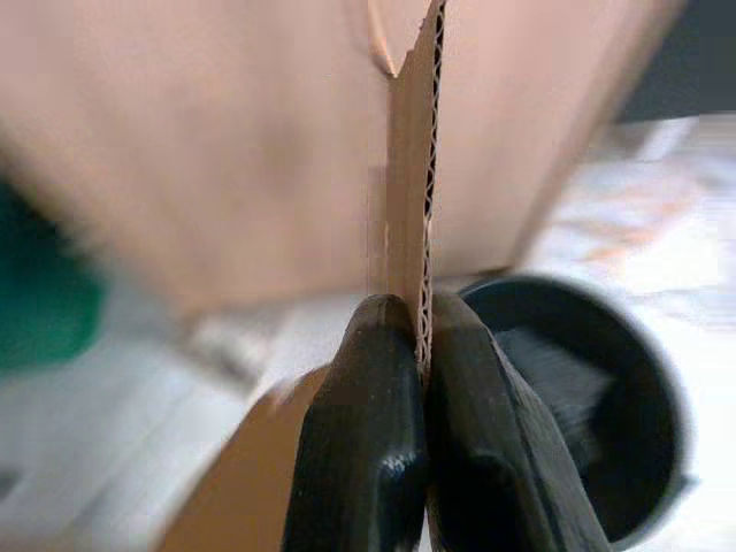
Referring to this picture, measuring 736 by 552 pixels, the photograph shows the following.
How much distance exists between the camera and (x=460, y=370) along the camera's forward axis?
6.4cm

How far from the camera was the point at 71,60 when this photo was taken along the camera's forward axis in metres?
0.326

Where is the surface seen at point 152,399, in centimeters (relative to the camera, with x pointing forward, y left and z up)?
(78.4, 36.9, -20.8)

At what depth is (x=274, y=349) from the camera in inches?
31.12

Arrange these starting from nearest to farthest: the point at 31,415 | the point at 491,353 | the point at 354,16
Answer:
the point at 491,353 < the point at 354,16 < the point at 31,415

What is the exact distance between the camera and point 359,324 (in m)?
0.074

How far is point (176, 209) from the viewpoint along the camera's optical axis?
0.487 m

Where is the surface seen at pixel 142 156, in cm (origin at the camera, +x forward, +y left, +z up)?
(41.6, 20.5, 10.7)

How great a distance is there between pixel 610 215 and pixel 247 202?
72.9 cm

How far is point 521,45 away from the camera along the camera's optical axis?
1.234ft

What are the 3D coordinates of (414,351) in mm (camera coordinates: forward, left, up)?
(70, -6, -11)

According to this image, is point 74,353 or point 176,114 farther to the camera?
point 74,353

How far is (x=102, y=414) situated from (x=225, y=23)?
2.351 feet

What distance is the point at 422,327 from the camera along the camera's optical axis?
7.1 cm

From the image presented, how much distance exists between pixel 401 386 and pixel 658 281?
946 millimetres

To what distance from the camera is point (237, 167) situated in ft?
1.463

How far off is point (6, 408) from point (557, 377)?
906mm

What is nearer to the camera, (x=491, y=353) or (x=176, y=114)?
(x=491, y=353)

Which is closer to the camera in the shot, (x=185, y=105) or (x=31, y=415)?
(x=185, y=105)

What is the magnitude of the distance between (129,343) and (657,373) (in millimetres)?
813

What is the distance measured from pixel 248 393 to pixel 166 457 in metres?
0.158

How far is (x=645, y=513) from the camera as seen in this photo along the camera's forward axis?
1.481 ft

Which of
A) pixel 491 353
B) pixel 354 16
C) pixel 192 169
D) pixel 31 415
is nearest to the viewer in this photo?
pixel 491 353
